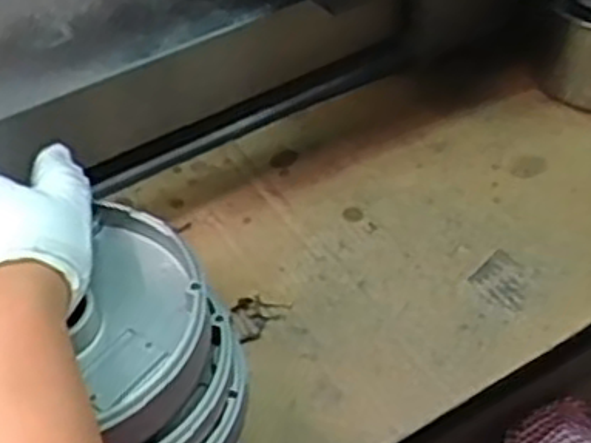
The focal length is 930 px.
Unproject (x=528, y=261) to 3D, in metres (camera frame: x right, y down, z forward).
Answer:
(0.163, 0.028, 0.645)

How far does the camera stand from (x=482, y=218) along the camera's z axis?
2.231 ft

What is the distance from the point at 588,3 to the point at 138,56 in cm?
38.5

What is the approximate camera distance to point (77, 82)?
660 mm

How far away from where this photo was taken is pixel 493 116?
0.77 metres

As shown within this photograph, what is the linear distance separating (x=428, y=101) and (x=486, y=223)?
15.2 centimetres

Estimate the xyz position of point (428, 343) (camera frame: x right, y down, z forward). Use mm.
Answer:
(86, 80, 602)

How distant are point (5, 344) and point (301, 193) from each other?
36.3cm

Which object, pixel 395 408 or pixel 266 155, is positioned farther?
pixel 266 155

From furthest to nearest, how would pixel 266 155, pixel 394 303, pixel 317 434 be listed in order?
pixel 266 155 > pixel 394 303 > pixel 317 434

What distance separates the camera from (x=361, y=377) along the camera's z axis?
585 millimetres

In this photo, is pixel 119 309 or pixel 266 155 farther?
pixel 266 155

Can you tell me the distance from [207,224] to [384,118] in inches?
7.32

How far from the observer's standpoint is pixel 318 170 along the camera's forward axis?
0.72 metres

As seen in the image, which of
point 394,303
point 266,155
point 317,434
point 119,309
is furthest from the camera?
point 266,155

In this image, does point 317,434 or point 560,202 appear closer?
point 317,434

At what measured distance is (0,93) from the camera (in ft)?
2.15

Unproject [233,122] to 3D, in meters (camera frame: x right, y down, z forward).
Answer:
(-0.050, -0.080, 0.759)

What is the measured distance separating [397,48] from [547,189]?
177 millimetres

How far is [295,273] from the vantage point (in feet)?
2.13

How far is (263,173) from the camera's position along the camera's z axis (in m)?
0.73

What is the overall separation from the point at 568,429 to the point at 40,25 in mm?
514

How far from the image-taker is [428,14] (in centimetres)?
73.6
